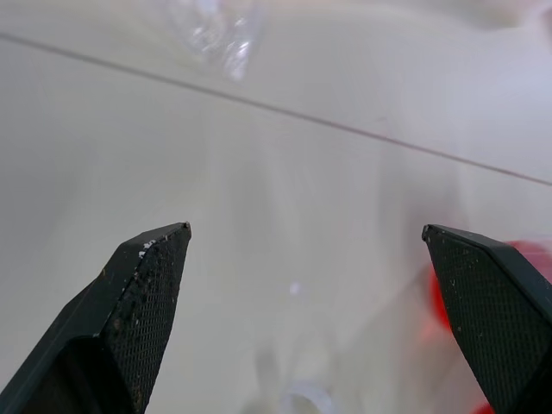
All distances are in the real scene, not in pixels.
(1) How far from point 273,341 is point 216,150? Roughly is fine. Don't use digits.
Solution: nine centimetres
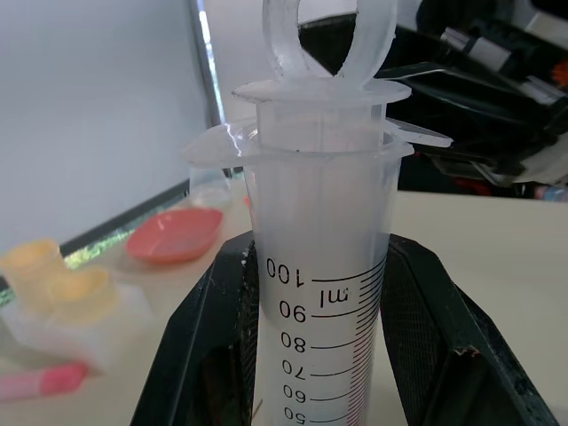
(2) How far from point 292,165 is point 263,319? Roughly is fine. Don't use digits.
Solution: four centimetres
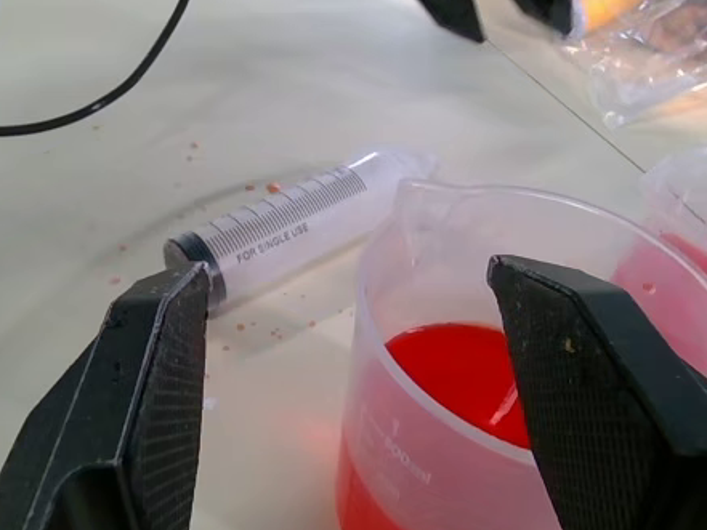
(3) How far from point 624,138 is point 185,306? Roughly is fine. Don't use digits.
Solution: forty centimetres
